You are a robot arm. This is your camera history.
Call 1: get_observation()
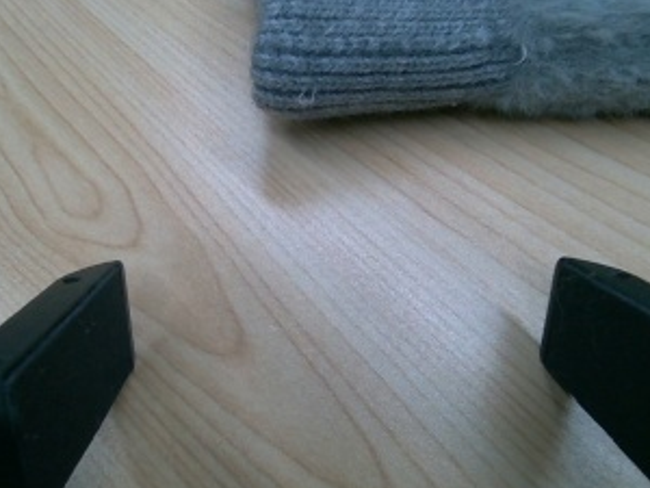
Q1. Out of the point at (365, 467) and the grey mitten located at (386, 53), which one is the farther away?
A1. the grey mitten located at (386, 53)

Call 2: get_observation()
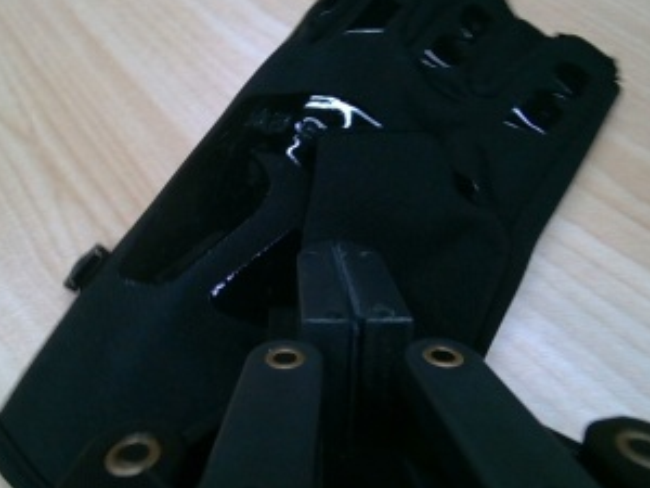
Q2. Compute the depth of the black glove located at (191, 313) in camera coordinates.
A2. ~10.1 cm

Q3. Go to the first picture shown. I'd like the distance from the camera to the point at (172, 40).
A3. ~14.4 cm

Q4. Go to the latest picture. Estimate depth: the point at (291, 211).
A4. ~11.6 cm

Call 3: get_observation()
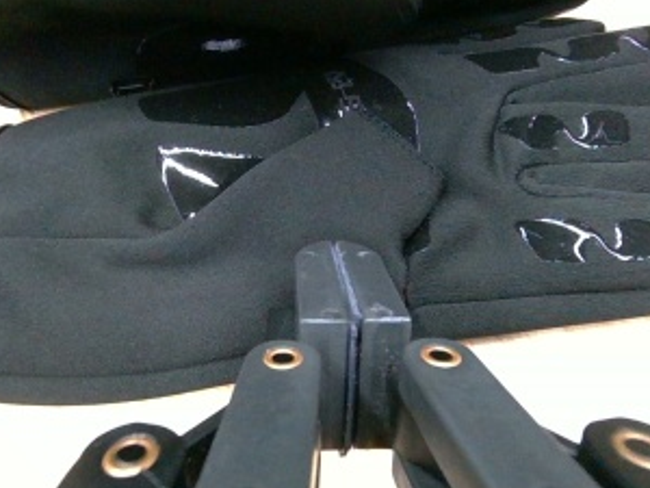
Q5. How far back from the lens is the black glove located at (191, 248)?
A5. ~12.0 cm

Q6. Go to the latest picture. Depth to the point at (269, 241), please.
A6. ~12.2 cm

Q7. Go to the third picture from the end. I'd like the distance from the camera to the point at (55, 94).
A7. ~13.0 cm

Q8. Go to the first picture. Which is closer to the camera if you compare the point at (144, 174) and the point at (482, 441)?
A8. the point at (482, 441)

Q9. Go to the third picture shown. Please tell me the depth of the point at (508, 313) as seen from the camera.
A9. ~11.6 cm

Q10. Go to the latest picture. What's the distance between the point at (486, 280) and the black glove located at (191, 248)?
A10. ~7.3 cm

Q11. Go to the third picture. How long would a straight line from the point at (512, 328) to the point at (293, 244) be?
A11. ~5.7 cm

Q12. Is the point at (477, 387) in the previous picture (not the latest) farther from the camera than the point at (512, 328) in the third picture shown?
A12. no

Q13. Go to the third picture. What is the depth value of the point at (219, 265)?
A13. ~11.9 cm

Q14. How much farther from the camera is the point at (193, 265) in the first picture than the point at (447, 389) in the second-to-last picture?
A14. 4.6 cm

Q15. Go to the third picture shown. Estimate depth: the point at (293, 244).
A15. ~12.2 cm

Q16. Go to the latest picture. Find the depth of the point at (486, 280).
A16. ~11.5 cm

